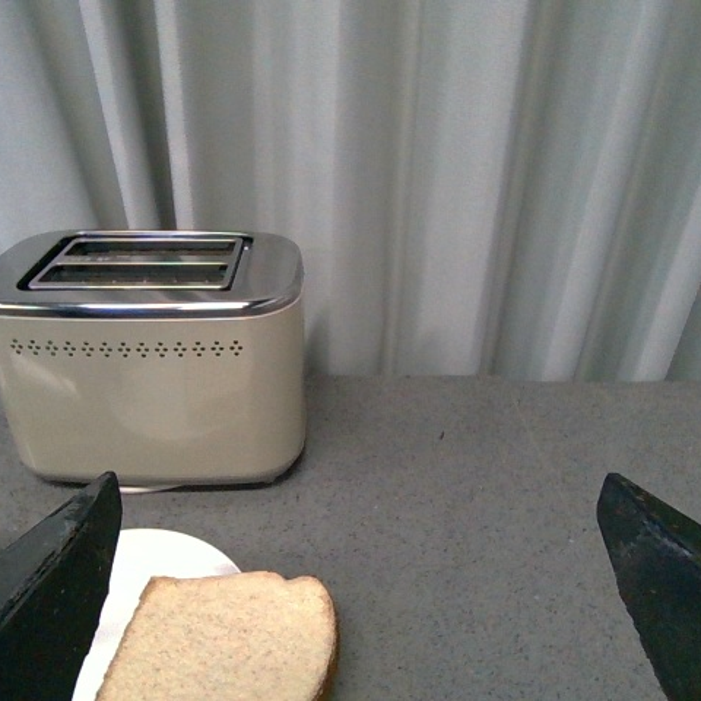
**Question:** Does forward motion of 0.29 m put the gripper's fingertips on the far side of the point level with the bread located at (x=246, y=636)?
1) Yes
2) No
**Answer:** 1)

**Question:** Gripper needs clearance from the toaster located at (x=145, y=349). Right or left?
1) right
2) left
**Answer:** 1)

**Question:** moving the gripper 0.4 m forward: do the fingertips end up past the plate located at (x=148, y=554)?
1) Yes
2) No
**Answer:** 1)

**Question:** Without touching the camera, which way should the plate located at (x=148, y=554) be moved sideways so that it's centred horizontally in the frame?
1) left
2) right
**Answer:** 2)

